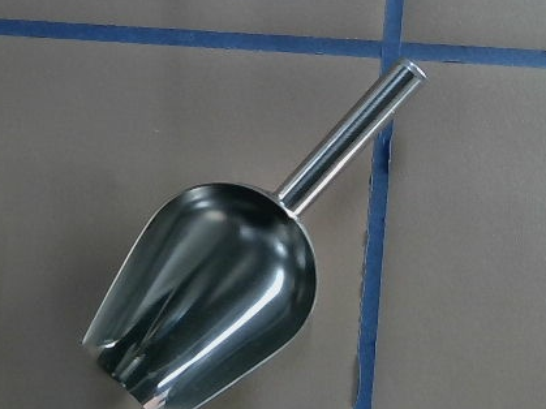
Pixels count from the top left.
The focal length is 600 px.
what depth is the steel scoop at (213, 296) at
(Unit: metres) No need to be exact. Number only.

0.33

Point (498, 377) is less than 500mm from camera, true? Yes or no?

Yes

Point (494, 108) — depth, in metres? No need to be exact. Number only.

0.35

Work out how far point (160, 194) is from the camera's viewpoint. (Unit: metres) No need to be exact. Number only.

0.36

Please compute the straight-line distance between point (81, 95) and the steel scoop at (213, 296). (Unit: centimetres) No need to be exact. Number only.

15

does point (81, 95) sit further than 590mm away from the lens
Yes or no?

No

